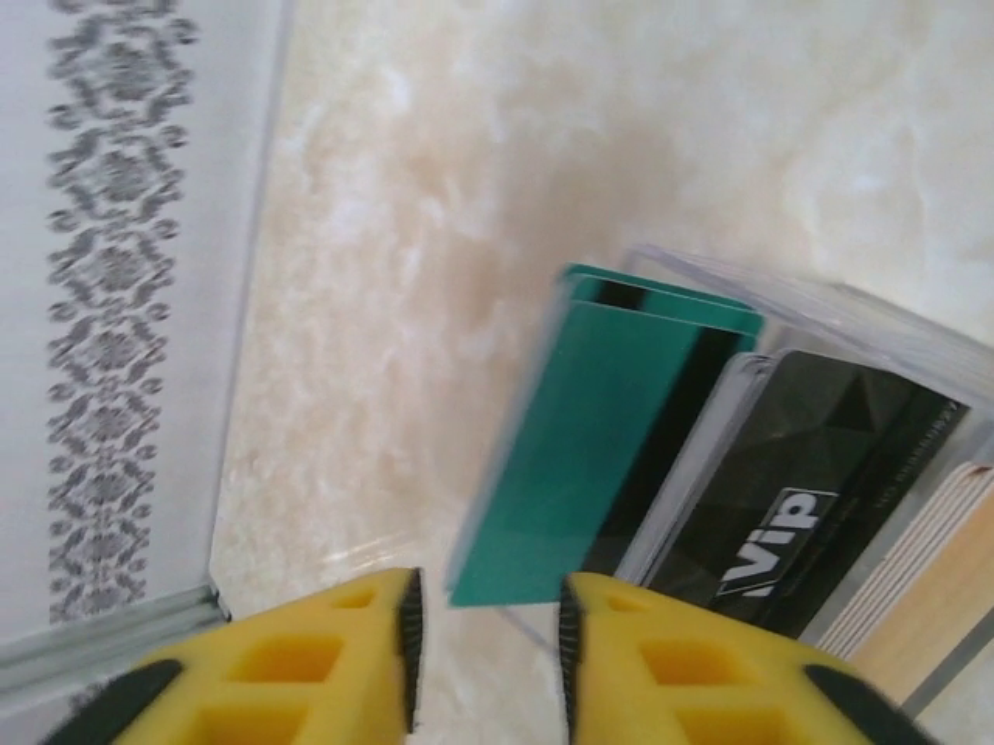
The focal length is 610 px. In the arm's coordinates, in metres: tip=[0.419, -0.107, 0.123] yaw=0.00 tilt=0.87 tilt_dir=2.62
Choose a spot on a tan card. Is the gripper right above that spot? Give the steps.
Tan card: pixel (934, 596)
Going straight down, the gripper lands at: (643, 538)
Gap right in the image ≈ 0.045 m
Gap up in the image ≈ -0.005 m
Image right, in the arm's axes = (cos(yaw), sin(yaw)) = (cos(0.00), sin(0.00)) = (1.000, 0.000)
Image up, in the arm's axes = (-sin(yaw), cos(yaw)) = (0.000, 1.000)
Move = gap right × image right + gap up × image up = 0.045 × (1.000, 0.000) + (-0.005) × (0.000, 1.000) = (0.045, -0.005) m
Goal = tip + move = (0.419, -0.107) + (0.045, -0.005) = (0.464, -0.112) m
Length of the move = √(0.045² + (-0.005)²) = 0.045 m
Lined up (within 0.02 m)? 0.045 ≥ 0.02, so no
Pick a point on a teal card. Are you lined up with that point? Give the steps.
Teal card: pixel (597, 450)
Going straight down, the gripper lands at: (643, 538)
Gap right in the image ≈ -0.017 m
Gap up in the image ≈ 0.014 m
Image right, in the arm's axes = (cos(yaw), sin(yaw)) = (cos(0.00), sin(0.00)) = (1.000, 0.000)
Image up, in the arm's axes = (-sin(yaw), cos(yaw)) = (0.000, 1.000)
Move = gap right × image right + gap up × image up = -0.017 × (1.000, 0.000) + 0.014 × (0.000, 1.000) = (-0.017, 0.014) m
Goal = tip + move = (0.419, -0.107) + (-0.017, 0.014) = (0.402, -0.093) m
Length of the move = √((-0.017)² + 0.014²) = 0.022 m
Lined up (within 0.02 m)? 0.022 ≥ 0.02, so no
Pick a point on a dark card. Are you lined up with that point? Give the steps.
Dark card: pixel (792, 497)
Going straight down, the gripper lands at: (643, 538)
Gap right in the image ≈ 0.021 m
Gap up in the image ≈ 0.008 m
Image right, in the arm's axes = (cos(yaw), sin(yaw)) = (cos(0.00), sin(0.00)) = (1.000, 0.000)
Image up, in the arm's axes = (-sin(yaw), cos(yaw)) = (0.000, 1.000)
Move = gap right × image right + gap up × image up = 0.021 × (1.000, 0.000) + 0.008 × (0.000, 1.000) = (0.021, 0.008) m
Goal = tip + move = (0.419, -0.107) + (0.021, 0.008) = (0.440, -0.099) m
Length of the move = √(0.021² + 0.008²) = 0.022 m
Lined up (within 0.02 m)? 0.022 ≥ 0.02, so no
